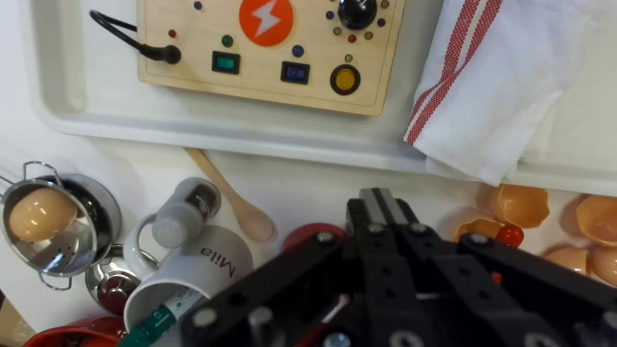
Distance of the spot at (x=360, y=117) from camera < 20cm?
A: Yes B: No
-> B: No
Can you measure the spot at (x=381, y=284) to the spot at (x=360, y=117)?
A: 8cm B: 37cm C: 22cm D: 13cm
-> C: 22cm
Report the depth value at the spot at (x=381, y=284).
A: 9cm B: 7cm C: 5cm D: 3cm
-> A: 9cm
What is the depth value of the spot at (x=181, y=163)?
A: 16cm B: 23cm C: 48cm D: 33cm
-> D: 33cm
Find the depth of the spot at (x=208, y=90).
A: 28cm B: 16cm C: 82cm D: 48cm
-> A: 28cm
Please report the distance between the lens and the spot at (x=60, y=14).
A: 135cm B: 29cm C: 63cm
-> B: 29cm
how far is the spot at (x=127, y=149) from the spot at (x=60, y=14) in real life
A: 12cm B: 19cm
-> A: 12cm
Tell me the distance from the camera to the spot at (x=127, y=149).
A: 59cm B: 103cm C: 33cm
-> C: 33cm
